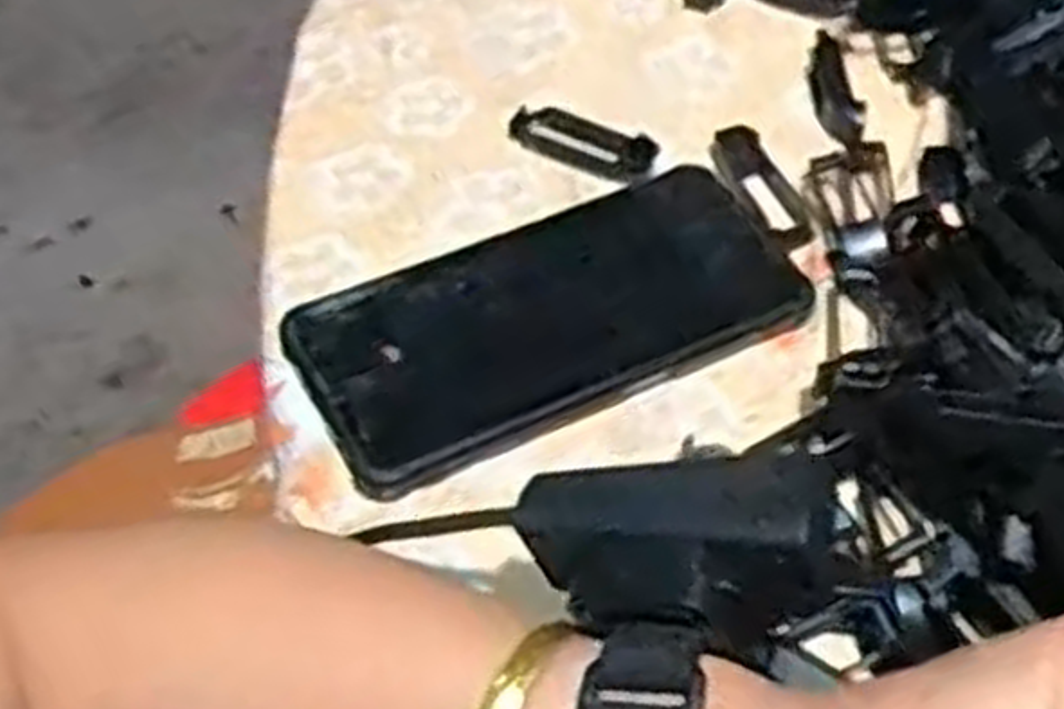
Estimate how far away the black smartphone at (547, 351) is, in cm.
45.5
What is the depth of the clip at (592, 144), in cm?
51.2
